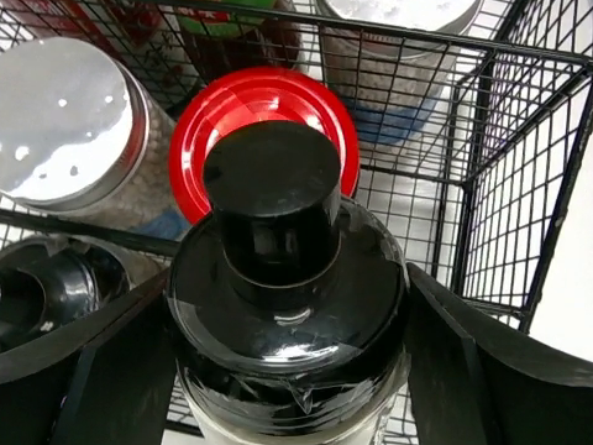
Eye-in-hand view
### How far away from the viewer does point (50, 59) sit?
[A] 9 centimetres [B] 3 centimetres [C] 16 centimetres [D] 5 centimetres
[C]

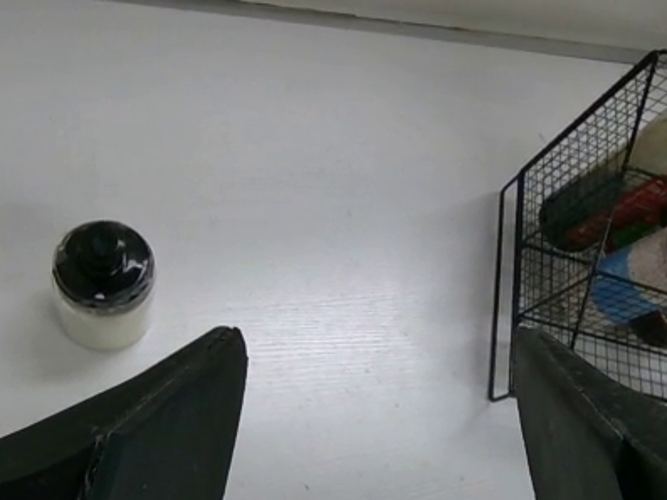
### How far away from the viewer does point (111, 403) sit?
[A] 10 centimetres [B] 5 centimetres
[A]

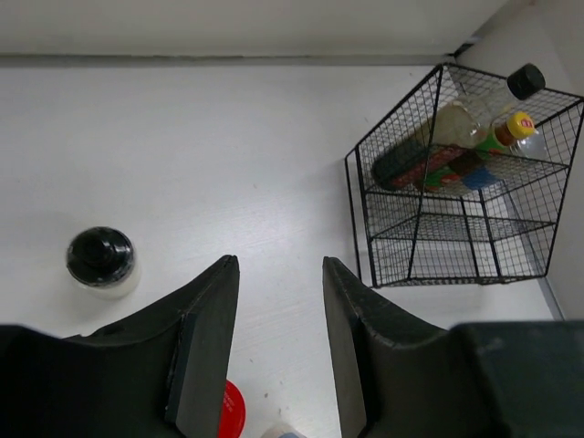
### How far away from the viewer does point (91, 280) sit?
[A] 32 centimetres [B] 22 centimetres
[A]

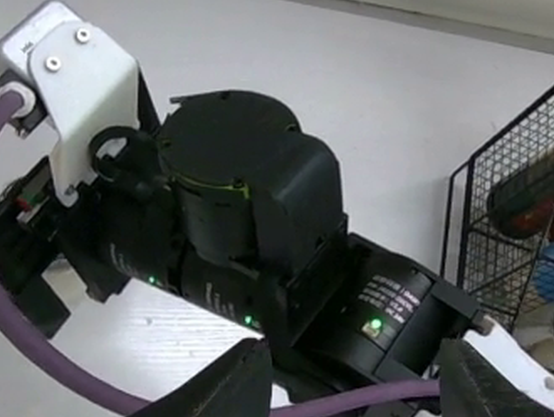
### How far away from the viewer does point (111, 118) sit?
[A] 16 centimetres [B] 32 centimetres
[B]

